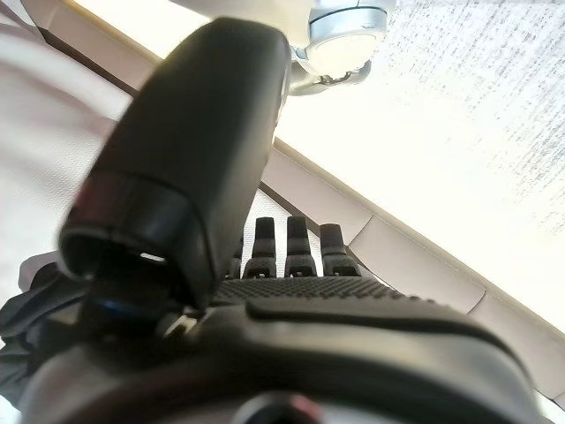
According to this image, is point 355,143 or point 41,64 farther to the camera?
point 355,143

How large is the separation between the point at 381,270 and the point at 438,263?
0.11m

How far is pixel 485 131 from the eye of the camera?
0.57 m

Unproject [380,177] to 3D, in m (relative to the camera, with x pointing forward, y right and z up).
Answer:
(0.675, 0.303, 0.085)

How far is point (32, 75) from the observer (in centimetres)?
44.2

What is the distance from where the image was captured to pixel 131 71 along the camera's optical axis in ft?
1.75

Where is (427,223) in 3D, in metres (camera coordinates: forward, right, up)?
(0.683, 0.426, -0.032)

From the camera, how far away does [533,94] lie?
524 millimetres

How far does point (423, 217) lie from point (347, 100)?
1.154ft

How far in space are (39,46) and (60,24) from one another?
10.0cm

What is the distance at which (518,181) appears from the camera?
23.24 inches

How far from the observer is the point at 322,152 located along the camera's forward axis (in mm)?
695

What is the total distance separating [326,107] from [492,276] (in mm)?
604

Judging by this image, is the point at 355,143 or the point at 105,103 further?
the point at 355,143

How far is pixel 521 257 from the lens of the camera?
0.65m

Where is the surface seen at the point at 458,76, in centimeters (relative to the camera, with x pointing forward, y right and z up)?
(54.8, 40.7, 27.6)

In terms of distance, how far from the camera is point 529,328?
1.662 feet

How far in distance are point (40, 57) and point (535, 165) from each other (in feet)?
3.27

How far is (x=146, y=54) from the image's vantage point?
1.847ft

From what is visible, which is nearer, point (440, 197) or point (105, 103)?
point (105, 103)

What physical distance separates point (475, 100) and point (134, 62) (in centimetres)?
70.7
